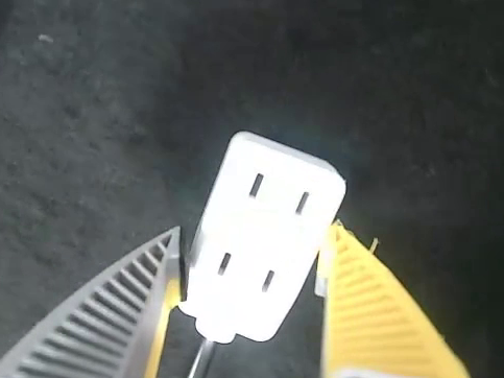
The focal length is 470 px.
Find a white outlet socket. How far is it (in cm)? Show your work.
Location: (264, 236)
Edges: (221, 343), (294, 149)
Span in the image = sqrt((294 - 221)**2 + (343 - 149)**2) = 207 px
Real span ~ 5.7 cm
Depth = focal length * real span / span in the image = 470 * 5.7 / 207 = 12.9 cm
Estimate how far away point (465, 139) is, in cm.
13.4
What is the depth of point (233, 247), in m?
0.122
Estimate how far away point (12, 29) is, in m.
0.132
